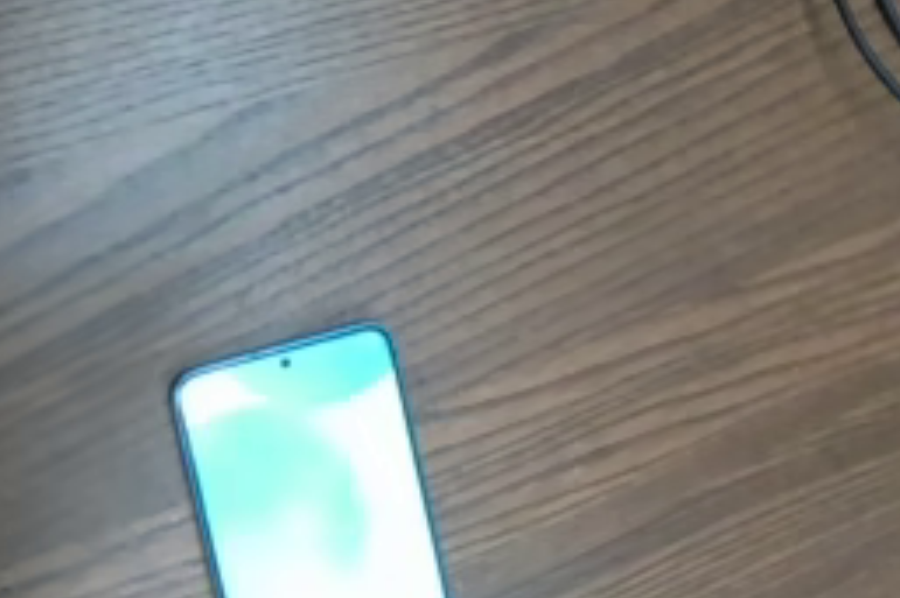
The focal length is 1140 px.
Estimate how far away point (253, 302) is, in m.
0.383
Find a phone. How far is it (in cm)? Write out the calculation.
Position in the image: (288, 414)
Endpoints: (218, 592), (437, 543)
Size in pixels = √((437 − 218)² + (592 − 543)²) = 224 px
Actual size ≈ 7.5 cm
Distance from the camera = focal length × actual size ÷ size in pixels = 1140 × 7.5 ÷ 224 = 38.2 cm
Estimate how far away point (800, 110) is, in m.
0.468
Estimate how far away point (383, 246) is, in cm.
40.0
